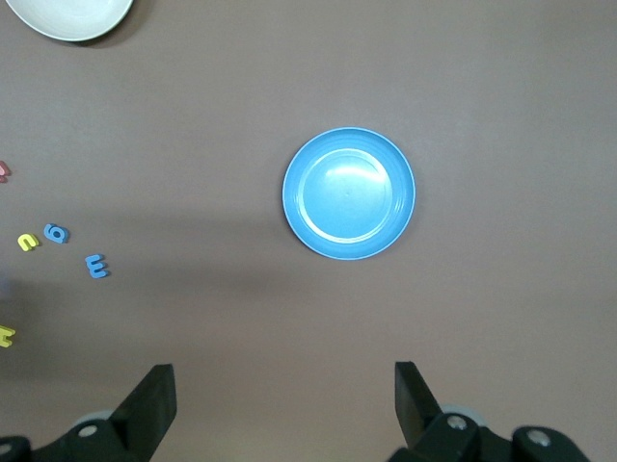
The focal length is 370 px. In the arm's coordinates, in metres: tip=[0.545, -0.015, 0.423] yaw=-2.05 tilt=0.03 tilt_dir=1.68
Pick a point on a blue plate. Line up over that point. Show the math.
Blue plate: at (348, 185)
Where the gripper would land: (308, 235)
Error right in the image ≈ 0.063 m
Error up in the image ≈ 0.076 m
Image right, in the arm's axes = (cos(yaw), sin(yaw)) = (cos(-2.05), sin(-2.05)) = (-0.461, -0.887)
Image up, in the arm's axes = (-sin(yaw), cos(yaw)) = (0.887, -0.461)
Move = error right · image right + error up · image up = 0.063 · (-0.461, -0.887) + 0.076 · (0.887, -0.461) = (0.038, -0.091) m
New position = tip + move = (0.545, -0.015) + (0.038, -0.091) = (0.583, -0.106) m
Distance to move = √(0.038² + (-0.091)²) = 0.099 m
Lined up to begin with (within 0.02 m)? 0.099 ≥ 0.02, so no
